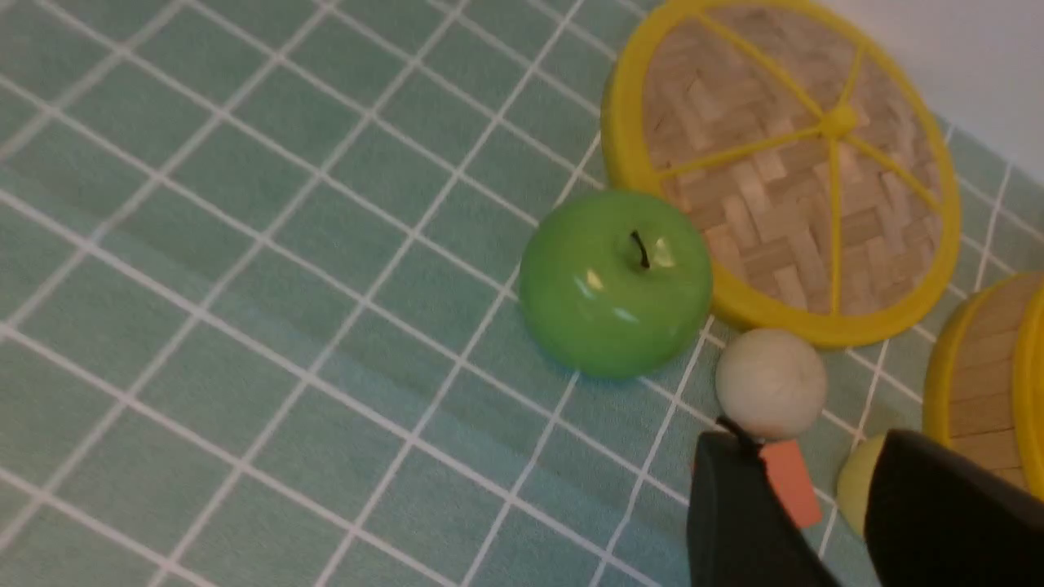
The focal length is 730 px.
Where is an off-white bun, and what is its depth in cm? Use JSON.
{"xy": [770, 373], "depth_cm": 32.4}
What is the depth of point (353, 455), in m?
0.282
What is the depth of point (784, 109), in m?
0.378
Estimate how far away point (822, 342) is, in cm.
36.4
